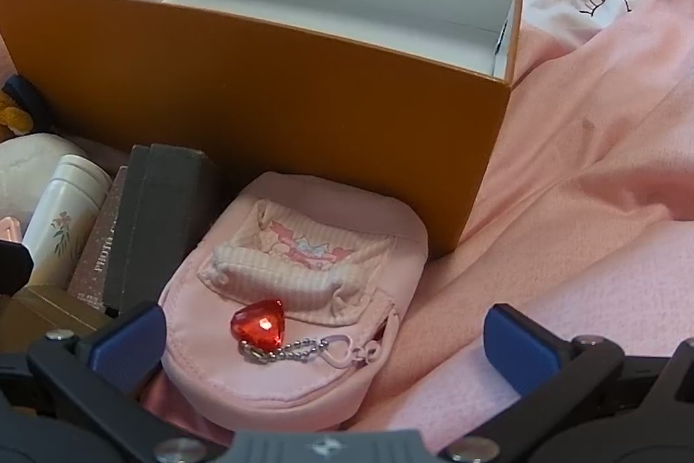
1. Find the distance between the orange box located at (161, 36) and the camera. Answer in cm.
20.5 centimetres.
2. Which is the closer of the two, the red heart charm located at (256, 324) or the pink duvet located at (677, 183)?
The red heart charm.
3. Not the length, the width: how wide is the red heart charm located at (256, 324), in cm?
1.9 centimetres.
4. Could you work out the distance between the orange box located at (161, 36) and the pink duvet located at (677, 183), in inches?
10.1 inches.
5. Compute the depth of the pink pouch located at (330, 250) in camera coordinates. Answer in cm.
20.9 centimetres.
